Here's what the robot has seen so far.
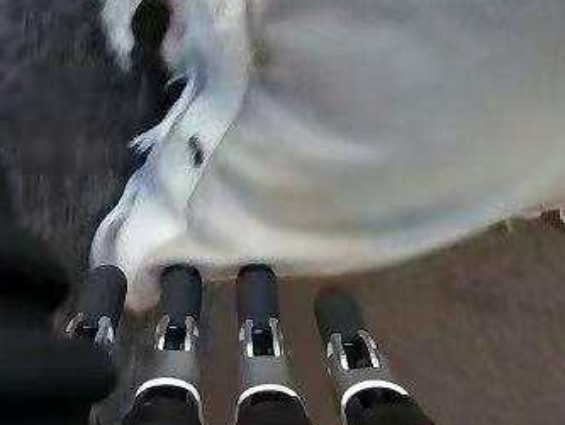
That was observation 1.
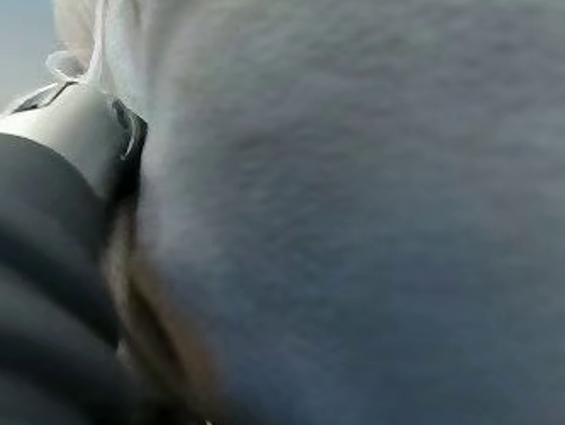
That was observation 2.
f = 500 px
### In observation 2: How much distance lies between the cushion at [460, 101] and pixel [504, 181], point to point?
0.9 cm.

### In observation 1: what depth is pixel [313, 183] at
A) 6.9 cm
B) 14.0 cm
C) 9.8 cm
B)

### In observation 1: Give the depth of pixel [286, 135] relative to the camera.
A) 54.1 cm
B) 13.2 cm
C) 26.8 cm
B)

